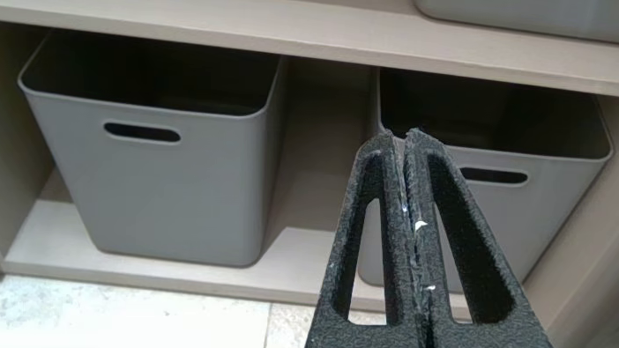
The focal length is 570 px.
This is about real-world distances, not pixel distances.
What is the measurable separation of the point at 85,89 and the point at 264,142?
245mm

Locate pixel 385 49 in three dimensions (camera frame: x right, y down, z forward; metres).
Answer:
(0.067, -0.110, 0.500)

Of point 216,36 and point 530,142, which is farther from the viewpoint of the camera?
point 530,142

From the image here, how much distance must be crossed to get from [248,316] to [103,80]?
37.1 cm

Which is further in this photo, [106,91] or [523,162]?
[106,91]

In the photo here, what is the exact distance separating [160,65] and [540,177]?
0.583m

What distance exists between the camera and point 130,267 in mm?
800

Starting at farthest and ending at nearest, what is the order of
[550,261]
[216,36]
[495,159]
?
[550,261] → [495,159] → [216,36]

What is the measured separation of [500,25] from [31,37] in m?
0.598

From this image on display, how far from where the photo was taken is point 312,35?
0.503m

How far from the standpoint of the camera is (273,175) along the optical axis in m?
0.780

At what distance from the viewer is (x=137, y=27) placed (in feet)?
1.652

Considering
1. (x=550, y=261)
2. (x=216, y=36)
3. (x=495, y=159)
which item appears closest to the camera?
(x=216, y=36)

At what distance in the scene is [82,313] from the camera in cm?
78.5

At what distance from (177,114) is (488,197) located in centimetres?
35.0

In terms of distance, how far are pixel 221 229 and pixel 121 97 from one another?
242mm

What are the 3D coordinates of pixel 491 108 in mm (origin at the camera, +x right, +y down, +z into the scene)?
(280, -101, 855)

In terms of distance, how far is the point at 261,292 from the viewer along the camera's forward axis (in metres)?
0.807

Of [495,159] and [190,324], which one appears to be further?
[190,324]

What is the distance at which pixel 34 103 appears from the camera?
0.594m

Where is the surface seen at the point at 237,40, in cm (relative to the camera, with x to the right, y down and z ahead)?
(-6.3, -11.7, 50.2)

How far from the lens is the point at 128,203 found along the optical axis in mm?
707

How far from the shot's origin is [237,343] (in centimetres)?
77.1
